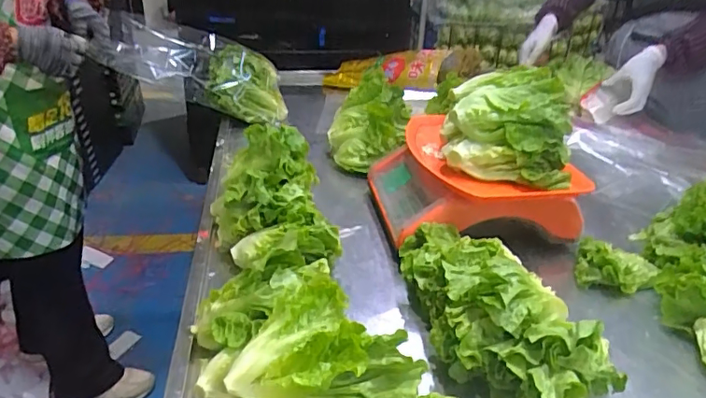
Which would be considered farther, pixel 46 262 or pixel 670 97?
pixel 46 262

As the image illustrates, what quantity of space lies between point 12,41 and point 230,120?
44.7 cm

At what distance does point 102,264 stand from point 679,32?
6.709ft

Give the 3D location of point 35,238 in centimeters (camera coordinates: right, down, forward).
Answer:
(-74.7, 9.4, 125.7)

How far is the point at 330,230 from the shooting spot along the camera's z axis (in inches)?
29.07

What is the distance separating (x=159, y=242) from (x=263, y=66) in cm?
126.1

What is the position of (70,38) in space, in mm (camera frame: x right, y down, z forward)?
(-540, -306, 1021)

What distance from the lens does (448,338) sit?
0.585 m

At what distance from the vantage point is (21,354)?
1.649 metres

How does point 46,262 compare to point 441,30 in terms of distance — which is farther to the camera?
point 441,30

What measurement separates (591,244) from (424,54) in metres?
0.832

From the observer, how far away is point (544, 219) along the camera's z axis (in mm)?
806

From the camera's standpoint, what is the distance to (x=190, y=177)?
9.059ft

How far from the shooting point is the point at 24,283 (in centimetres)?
176.7

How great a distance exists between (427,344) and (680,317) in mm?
333

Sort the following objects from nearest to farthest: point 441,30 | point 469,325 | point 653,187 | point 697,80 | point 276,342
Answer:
point 276,342
point 469,325
point 653,187
point 697,80
point 441,30

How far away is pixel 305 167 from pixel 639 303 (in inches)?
20.60

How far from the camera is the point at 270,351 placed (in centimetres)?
50.8

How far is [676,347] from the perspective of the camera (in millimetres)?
670

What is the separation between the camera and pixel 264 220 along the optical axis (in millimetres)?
757

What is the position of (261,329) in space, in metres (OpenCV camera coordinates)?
(-0.092, 0.131, 0.538)

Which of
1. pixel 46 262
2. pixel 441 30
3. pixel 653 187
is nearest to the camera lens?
pixel 653 187

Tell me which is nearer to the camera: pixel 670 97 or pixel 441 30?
pixel 670 97
